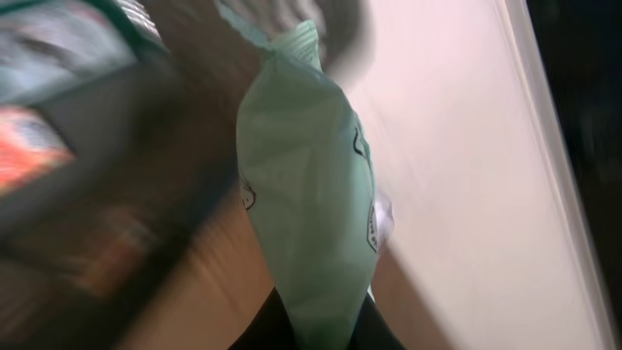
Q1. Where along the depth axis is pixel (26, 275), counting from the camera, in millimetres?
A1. Approx. 289 mm.

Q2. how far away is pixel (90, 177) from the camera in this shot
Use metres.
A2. Approx. 0.314 m.

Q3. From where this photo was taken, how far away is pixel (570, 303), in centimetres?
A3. Approx. 70.5 cm.

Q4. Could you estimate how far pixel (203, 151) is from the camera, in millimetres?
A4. Approx. 444 mm.

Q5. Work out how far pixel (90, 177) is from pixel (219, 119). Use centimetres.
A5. Approx. 19.6 cm.

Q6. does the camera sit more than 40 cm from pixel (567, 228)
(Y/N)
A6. Y.

